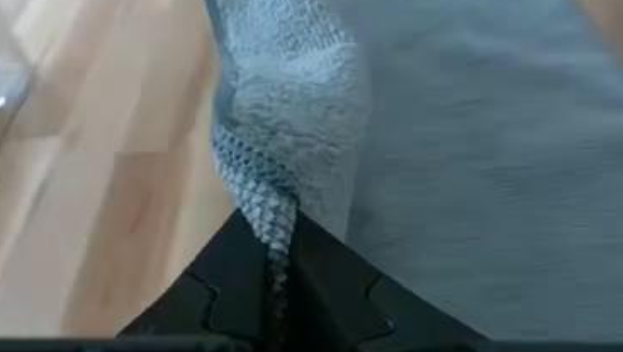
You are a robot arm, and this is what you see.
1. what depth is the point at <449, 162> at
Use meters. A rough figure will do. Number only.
0.25
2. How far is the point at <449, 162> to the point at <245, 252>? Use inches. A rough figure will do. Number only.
7
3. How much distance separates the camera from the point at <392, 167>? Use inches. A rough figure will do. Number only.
10
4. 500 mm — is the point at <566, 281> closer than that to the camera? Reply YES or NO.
YES
